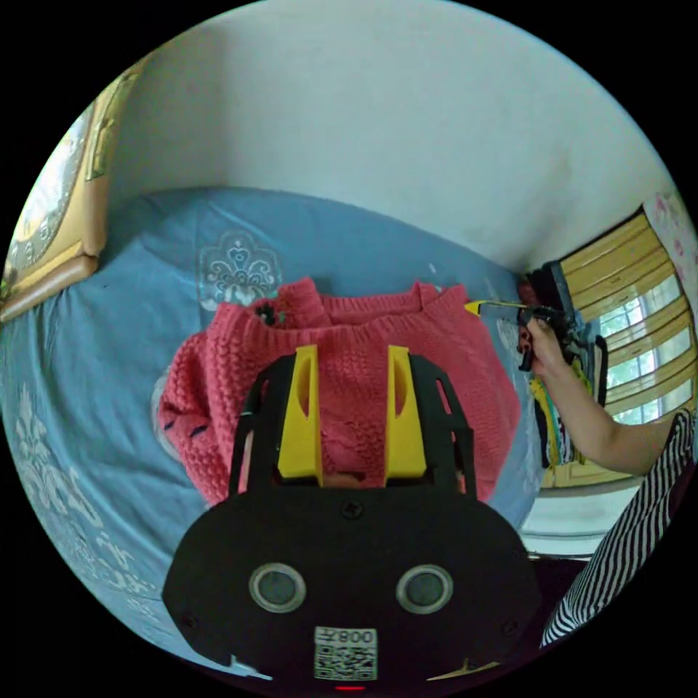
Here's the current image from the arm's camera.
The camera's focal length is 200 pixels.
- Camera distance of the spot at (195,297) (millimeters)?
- 225 mm
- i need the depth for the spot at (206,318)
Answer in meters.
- 0.228 m
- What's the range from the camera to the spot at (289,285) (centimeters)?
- 27.2 cm
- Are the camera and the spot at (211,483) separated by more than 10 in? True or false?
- False
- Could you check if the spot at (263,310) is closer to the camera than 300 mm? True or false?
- True
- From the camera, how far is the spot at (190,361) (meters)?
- 0.183 m
